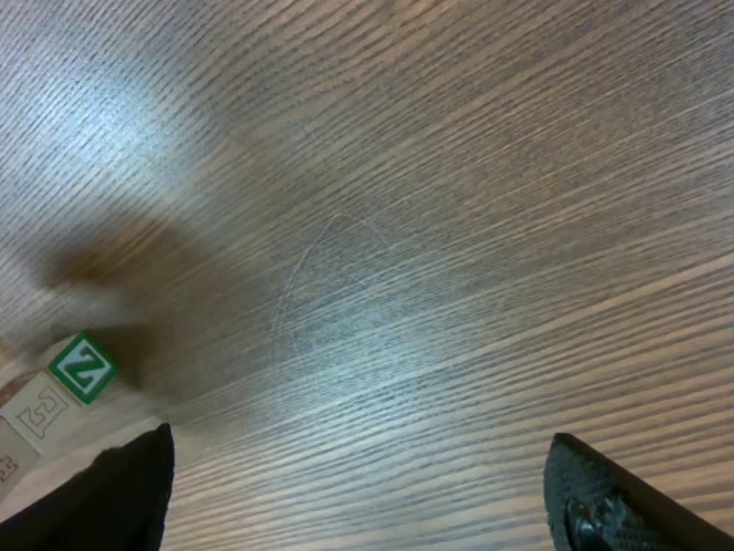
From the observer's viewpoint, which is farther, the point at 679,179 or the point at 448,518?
the point at 448,518

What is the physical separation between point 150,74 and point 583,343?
199 mm

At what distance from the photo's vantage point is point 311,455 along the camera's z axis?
28.5 centimetres

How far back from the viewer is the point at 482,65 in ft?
0.512

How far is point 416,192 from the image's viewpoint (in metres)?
0.184

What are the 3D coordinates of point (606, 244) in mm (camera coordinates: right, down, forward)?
(86, -11, 180)

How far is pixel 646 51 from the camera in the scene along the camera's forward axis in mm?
145

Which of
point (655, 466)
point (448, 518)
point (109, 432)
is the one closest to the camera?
point (655, 466)

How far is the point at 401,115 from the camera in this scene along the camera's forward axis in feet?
0.557

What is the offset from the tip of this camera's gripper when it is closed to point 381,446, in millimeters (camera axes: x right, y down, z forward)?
(9, 57, 172)

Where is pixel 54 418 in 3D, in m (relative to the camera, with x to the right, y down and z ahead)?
(-0.154, 0.070, 0.240)

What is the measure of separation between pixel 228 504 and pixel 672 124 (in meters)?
0.329

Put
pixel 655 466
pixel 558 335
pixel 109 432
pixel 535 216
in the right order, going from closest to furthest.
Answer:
pixel 535 216 → pixel 558 335 → pixel 655 466 → pixel 109 432

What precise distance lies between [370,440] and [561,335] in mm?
118

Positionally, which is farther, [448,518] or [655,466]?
[448,518]

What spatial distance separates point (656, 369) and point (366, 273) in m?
0.126

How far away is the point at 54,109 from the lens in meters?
0.196

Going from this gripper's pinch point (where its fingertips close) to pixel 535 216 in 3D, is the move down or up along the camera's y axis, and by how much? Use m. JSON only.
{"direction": "up", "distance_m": 0.056}

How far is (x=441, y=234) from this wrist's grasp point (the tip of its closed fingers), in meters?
0.113

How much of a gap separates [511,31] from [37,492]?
1.507ft

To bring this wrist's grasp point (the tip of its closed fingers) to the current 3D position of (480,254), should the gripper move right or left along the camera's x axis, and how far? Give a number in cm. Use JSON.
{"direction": "right", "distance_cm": 4.6}

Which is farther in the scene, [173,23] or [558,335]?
[558,335]

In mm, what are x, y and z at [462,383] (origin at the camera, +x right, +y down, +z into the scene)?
(44, 50, 231)

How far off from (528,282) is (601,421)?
8.3 cm

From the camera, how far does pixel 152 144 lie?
0.196m

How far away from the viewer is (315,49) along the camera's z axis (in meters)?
0.163

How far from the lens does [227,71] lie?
173 millimetres
